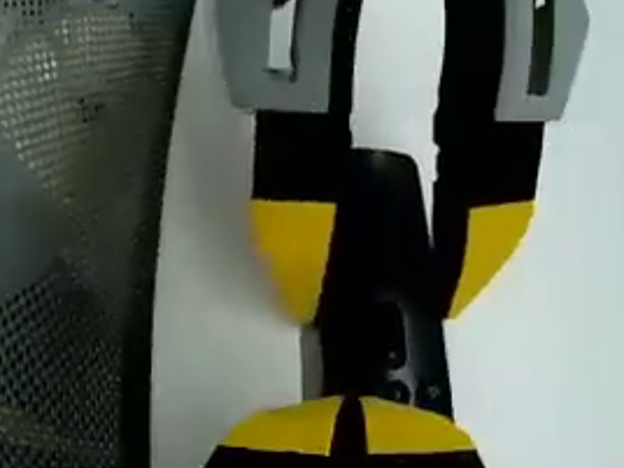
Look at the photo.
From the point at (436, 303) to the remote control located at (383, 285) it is 1.9 cm.
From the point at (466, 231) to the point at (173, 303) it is 9.4 cm.
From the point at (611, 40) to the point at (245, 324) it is 26.1 cm.
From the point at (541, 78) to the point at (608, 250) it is 10.1 cm.
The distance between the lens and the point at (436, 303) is 15.7 cm.
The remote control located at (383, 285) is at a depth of 15.6 cm.
